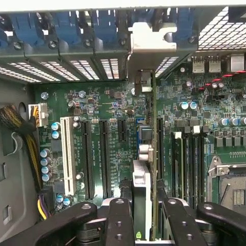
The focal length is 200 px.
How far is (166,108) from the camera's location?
9.01 inches

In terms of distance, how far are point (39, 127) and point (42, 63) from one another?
0.11m

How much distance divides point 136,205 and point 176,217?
0.127ft

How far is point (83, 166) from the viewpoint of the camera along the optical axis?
231mm

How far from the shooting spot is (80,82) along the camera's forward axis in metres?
0.23

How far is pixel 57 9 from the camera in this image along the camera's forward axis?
0.08m

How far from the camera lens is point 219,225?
89mm

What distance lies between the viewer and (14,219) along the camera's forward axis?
187 mm

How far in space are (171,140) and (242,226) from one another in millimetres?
150

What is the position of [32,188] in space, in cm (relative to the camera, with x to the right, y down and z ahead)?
(-10.1, 7.3, 22.6)

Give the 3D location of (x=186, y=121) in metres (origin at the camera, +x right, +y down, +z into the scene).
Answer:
(0.072, -0.002, 0.228)

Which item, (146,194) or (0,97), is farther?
(0,97)

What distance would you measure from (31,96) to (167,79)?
15.4cm

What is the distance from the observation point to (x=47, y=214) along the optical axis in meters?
0.20

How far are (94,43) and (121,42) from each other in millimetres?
16

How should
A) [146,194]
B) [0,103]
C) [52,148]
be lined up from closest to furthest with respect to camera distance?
[146,194], [0,103], [52,148]

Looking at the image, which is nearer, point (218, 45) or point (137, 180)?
point (137, 180)

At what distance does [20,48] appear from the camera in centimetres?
11.8

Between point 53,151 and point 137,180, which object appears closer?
point 137,180

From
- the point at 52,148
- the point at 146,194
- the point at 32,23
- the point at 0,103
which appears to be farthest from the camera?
the point at 52,148

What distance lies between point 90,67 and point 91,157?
0.363ft

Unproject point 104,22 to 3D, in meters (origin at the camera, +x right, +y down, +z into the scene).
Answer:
(-0.009, -0.053, 0.106)

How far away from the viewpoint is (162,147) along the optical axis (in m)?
0.23
